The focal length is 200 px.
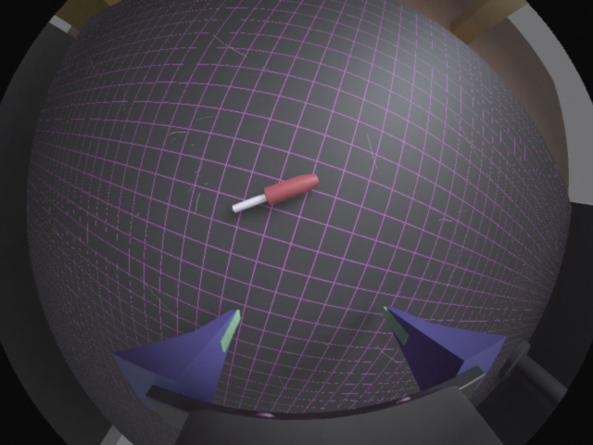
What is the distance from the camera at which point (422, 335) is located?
6.1 cm

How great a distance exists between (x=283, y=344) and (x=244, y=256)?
0.064 m

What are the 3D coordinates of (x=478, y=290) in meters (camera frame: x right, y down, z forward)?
(0.156, 0.058, 0.112)

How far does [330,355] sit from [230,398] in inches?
4.13

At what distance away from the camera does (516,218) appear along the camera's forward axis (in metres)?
0.104

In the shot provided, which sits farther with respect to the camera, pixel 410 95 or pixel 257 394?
pixel 257 394

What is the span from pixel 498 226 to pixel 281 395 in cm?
22.8

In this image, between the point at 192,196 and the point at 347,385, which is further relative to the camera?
the point at 347,385

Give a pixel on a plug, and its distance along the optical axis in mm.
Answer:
(281, 192), 88 mm

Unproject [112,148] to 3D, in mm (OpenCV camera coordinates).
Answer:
(-128, -51, 89)

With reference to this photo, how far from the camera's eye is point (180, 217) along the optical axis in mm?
97

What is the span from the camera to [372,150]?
9.5cm

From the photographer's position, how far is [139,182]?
9.3cm

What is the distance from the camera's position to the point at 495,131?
9.2cm

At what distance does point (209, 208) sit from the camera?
0.097 metres

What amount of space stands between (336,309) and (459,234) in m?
0.097

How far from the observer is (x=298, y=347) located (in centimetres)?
11.1

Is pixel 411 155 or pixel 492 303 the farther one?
pixel 492 303
